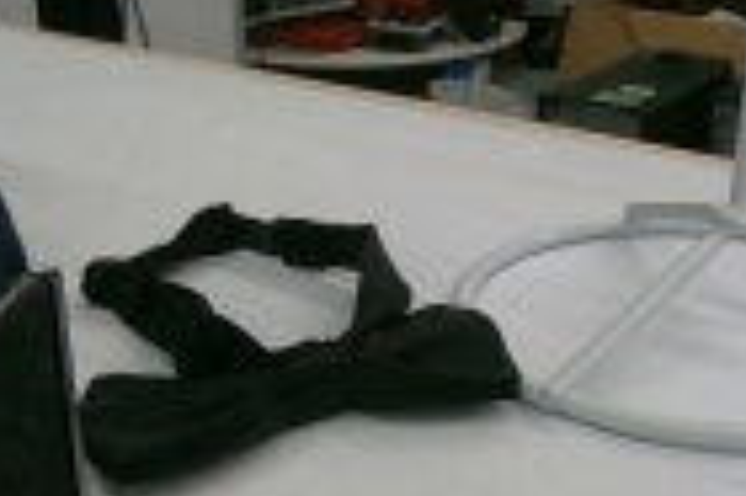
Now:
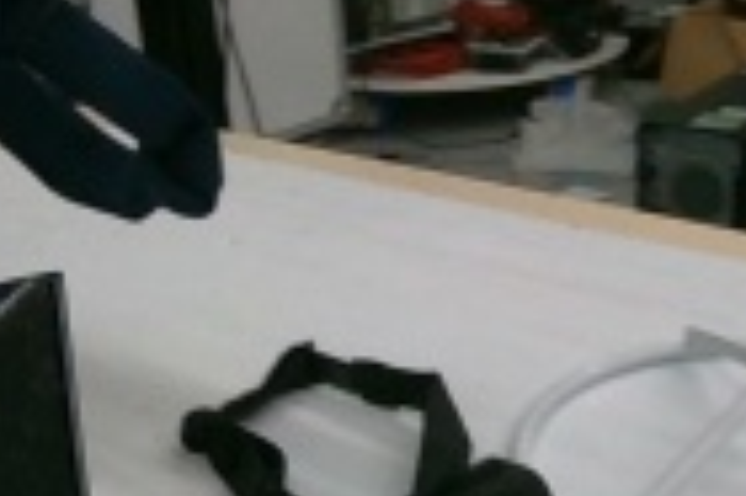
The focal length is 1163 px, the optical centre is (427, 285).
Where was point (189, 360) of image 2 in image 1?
[96, 225]
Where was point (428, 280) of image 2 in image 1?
[354, 165]
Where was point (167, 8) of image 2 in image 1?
out of view
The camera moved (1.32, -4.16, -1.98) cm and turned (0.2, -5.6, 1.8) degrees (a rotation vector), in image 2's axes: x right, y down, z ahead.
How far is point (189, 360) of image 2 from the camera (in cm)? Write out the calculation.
Match in image 1: (96, 225)
Lens distortion: small
Corrected for the turn = (96, 225) rotated by (-0.2, 5.6, -1.8) degrees = (214, 239)
Shift in y = 239 − 360 = -121 px
Pixels from centre = 239 − 285 = -46 px
Depth = (focal length × move down − pixels from centre × move ahead) / shift = (1163 × (-4.16) − (-46) × (-1.98)) / (-121) = (-4838.08 − 91.08) / (-121) = -4929.16 / (-121) = 40.7 cm
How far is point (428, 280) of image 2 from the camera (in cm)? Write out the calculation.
Match in image 1: (354, 165)
Lens distortion: small
Corrected for the turn = (354, 165) rotated by (-0.2, 5.6, -1.8) degrees = (464, 170)
Shift in y = 170 − 280 = -110 px
Pixels from centre = 170 − 285 = -115 px
Depth = (focal length × move down − pixels from centre × move ahead) / shift = (1163 × (-4.16) − (-115) × (-1.98)) / (-110) = (-4838.08 − 227.7) / (-110) = -5065.78 / (-110) = 46.1 cm
